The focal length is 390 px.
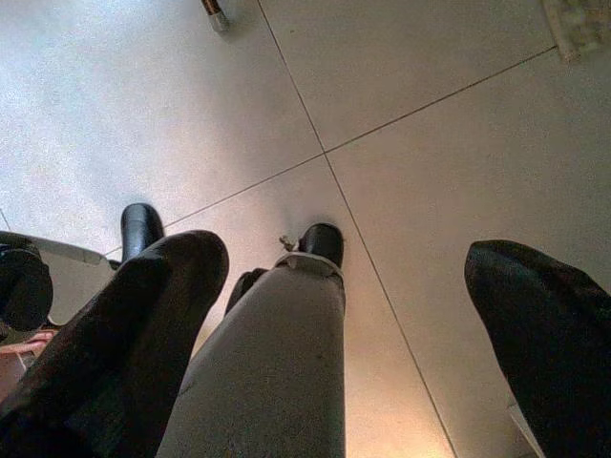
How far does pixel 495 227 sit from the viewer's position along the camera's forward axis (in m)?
0.593

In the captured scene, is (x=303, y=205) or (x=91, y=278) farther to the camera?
(x=303, y=205)

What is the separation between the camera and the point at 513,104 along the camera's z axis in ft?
1.889

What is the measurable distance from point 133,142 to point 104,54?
0.145 metres

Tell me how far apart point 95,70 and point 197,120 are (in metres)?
0.186

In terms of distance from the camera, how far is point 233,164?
61.9 centimetres

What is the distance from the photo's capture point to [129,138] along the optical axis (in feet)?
2.065

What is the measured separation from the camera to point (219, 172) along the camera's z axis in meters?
0.622

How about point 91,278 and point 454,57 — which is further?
point 454,57

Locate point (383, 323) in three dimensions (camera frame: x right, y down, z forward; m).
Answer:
(0.126, 0.161, 0.628)

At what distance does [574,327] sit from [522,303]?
0.045 ft

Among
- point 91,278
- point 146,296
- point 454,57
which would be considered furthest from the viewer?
point 454,57

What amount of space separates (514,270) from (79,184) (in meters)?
0.712

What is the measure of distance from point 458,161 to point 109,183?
1.842ft

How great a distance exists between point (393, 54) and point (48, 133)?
574 mm

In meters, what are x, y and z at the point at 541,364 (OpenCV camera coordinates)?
(0.045, 0.026, 0.073)

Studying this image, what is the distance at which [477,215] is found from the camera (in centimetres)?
59.3

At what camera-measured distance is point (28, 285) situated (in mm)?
304

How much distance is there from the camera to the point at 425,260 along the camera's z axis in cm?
60.7

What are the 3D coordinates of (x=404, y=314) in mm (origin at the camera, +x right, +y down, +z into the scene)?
(159, 144, 622)

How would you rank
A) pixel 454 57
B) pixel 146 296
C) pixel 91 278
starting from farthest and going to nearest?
1. pixel 454 57
2. pixel 91 278
3. pixel 146 296

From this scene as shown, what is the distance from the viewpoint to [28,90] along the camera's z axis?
640mm

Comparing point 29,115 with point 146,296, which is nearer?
point 146,296
